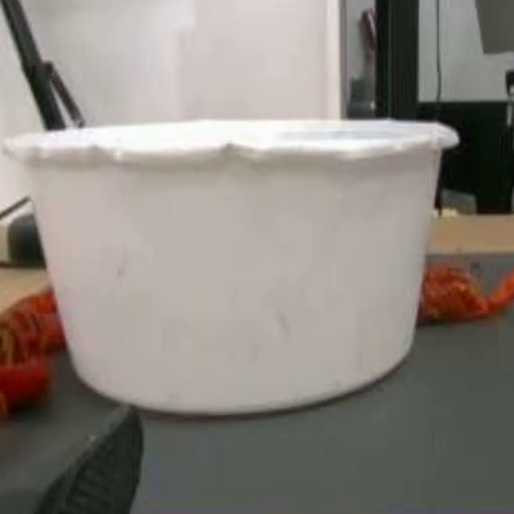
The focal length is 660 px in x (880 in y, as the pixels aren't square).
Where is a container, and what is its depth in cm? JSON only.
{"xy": [236, 261], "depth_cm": 26.2}
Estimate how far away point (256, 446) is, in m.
0.267
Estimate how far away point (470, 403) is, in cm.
29.8
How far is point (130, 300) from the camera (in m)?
0.273
